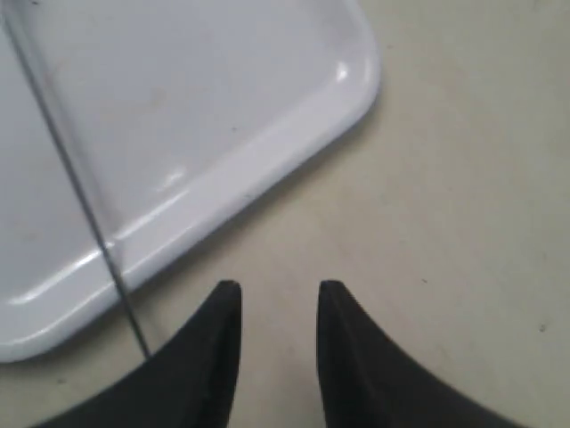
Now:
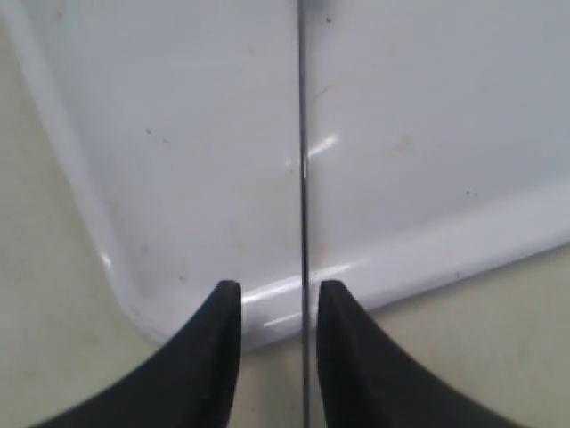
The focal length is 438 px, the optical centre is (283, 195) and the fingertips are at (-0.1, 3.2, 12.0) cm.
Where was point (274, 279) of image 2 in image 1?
[73, 258]
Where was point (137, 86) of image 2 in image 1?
out of view
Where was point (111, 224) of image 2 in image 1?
out of view
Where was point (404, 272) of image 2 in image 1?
[200, 208]
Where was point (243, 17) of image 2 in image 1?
out of view
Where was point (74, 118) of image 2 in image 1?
out of view
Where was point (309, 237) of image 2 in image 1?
[92, 206]
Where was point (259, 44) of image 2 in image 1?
out of view
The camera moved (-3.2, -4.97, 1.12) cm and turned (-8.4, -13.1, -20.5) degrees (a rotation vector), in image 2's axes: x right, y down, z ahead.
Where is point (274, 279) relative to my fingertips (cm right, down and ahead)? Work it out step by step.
In image 1: (73, 258)
Lens distortion: small
Corrected for the turn = (73, 258) rotated by (8.4, 13.1, 20.5) degrees = (187, 138)
Parallax in y = 138 − 279 = -141 px
Pixels from centre = 138 − 195 = -57 px
Depth = (focal length × move down − pixels from centre × move ahead) / parallax = (438 × (-4.97) − (-57) × 1.12) / (-141) = (-2176.86 − (-63.84)) / (-141) = -2113.02 / (-141) = 15.0 cm
Right of the camera = (x − centre x) × depth / focal length = (274 − 283) × 15.0 / 438 = -0.3 cm
Down from the camera = (y − centre y) × depth / focal length = (279 − 195) × 15.0 / 438 = 2.9 cm
From the fingertips = (right, down, depth) − fingertips = (-0.3, 2.9, 15.0) − (-0.1, 3.2, 12.0) = (-0.2, -0.3, 3.0) cm
If I closed now, would that point be between the fingertips? no
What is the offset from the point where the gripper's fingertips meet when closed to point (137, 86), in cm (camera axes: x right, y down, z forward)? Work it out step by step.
In image 1: out of view, so can't triangulate
Depth by eye ≈ 13.5 cm
Right of the camera = (x − centre x) × depth / focal length = (137 − 283) × 13.5 / 438 = -4.5 cm
Down from the camera = (y − centre y) × depth / focal length = (86 − 195) × 13.5 / 438 = -3.4 cm
From the fingertips = (right, down, depth) − fingertips = (-4.5, -3.4, 13.5) − (-0.1, 3.2, 12.0) = (-4.4, -6.6, 1.5) cm
If I closed now, would that point be between the fingertips? no
